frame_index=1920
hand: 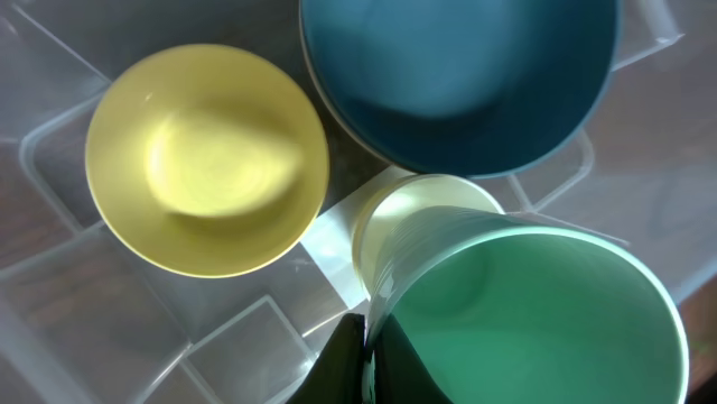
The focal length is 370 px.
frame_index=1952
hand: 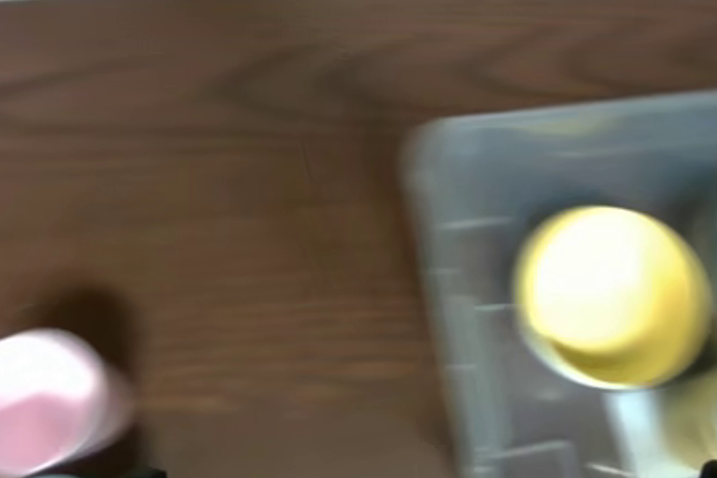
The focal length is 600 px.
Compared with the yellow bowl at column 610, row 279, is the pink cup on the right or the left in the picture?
Left

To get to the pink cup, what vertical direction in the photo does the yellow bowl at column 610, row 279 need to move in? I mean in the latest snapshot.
Down

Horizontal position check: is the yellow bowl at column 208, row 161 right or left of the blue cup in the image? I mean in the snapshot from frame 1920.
Left

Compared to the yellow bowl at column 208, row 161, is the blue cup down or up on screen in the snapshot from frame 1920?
Up

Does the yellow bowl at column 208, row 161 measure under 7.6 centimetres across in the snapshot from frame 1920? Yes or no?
No

